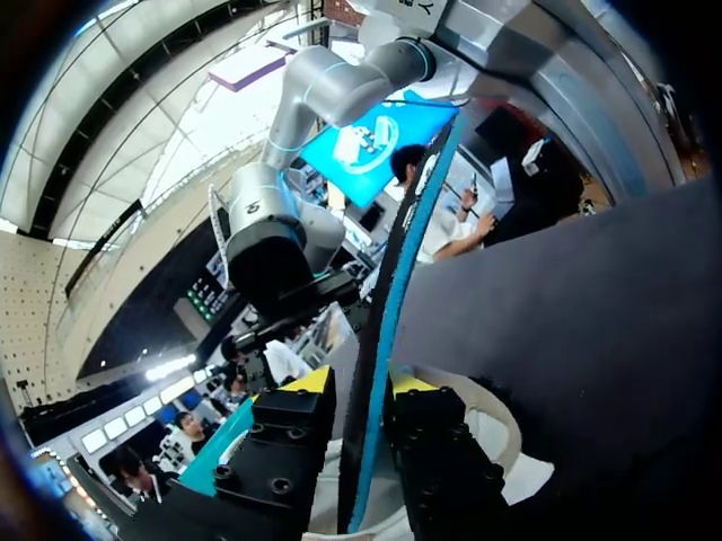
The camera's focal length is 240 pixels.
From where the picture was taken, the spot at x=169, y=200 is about 3.8 m away.
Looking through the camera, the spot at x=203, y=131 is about 3.4 m away.
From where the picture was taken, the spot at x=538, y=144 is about 1.3 m away.
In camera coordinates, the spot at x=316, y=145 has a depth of 1.5 m.
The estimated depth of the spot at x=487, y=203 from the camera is 1.6 m.
